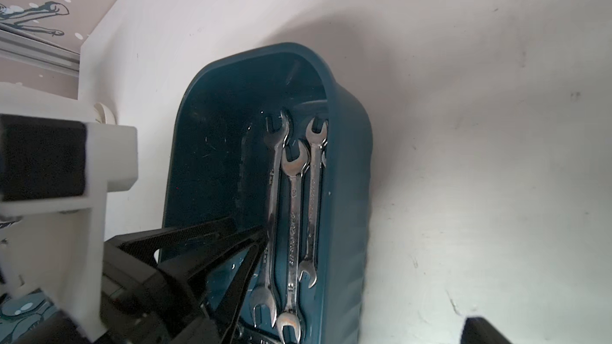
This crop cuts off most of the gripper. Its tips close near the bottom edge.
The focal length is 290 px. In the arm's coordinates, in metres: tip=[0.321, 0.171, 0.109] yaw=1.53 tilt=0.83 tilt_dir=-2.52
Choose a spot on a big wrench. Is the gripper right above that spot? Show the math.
Big wrench: at (316, 139)
Going straight down, the gripper lands at: (428, 280)
Gap right in the picture ≈ -0.083 m
Gap up in the picture ≈ 0.093 m
Picture right, in the arm's axes = (cos(yaw), sin(yaw)) = (cos(1.53), sin(1.53)) = (0.041, 0.999)
Picture up, in the arm's axes = (-sin(yaw), cos(yaw)) = (-0.999, 0.041)
Move = gap right × picture right + gap up × picture up = -0.083 × (0.041, 0.999) + 0.093 × (-0.999, 0.041) = (-0.096, -0.079) m
Target = tip + move = (0.321, 0.171) + (-0.096, -0.079) = (0.225, 0.092) m
Length of the move = √((-0.096)² + (-0.079)²) = 0.124 m
Lined up (within 0.02 m)? 0.124 ≥ 0.02, so no
